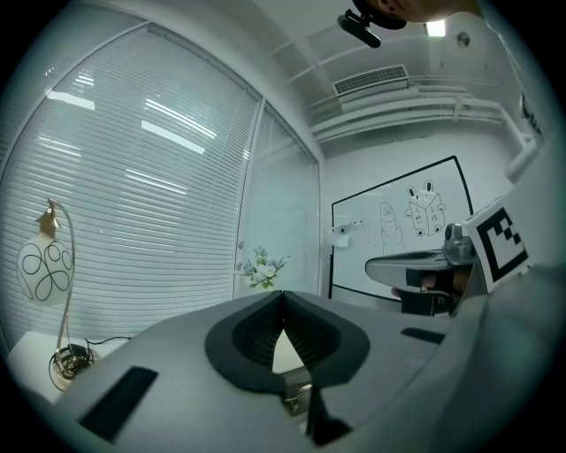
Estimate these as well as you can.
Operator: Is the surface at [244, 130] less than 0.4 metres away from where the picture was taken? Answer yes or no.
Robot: No.
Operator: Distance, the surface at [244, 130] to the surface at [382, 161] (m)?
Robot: 1.669 metres.
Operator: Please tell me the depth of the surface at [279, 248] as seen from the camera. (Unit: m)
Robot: 0.923 metres.
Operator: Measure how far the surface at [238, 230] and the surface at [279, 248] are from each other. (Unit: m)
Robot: 0.360 metres.
